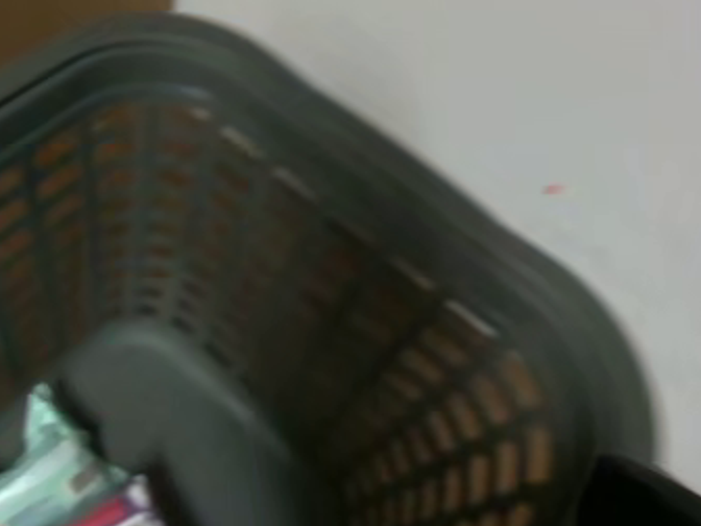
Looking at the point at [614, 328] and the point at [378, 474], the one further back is the point at [378, 474].
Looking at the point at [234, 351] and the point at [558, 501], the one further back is the point at [234, 351].
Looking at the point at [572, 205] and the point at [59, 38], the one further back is the point at [572, 205].
